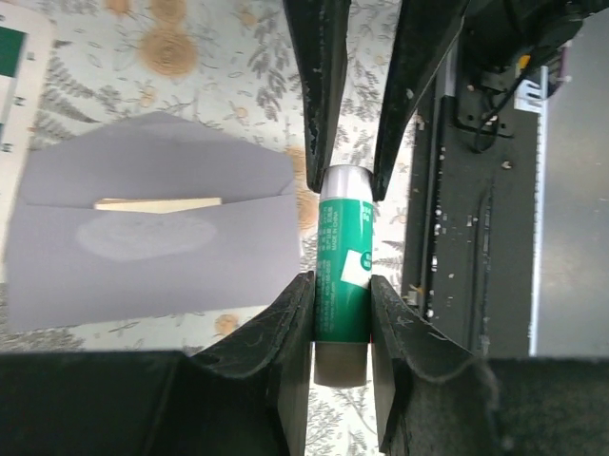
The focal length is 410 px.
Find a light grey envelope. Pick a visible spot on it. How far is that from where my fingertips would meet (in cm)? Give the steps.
Where the fingertips would meet: pixel (342, 284), depth ≈ 14.9 cm
Light grey envelope: pixel (104, 265), depth ≈ 31.7 cm
Ahead = object depth − fingertip depth = 31.7 − 14.9 = 16.8 cm
Right of the fingertips ≈ -18.9 cm
Down from the fingertips ≈ 0.7 cm
Total distance = √(ahead² + right² + down²) = √(16.8² + (-18.9)² + 0.7²) = 25.3 cm
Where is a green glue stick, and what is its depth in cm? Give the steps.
Position in the image: (344, 206)
Edge pixels: (341, 387), (346, 166)
Apparent span = √((346 − 341)² + (387 − 166)²) = 221 px
Real span ≈ 7.2 cm
Depth = focal length × real span / apparent span = 410 × 7.2 / 221 = 13.4 cm
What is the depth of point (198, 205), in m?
0.34
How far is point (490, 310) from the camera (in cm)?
41.6
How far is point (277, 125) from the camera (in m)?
0.37
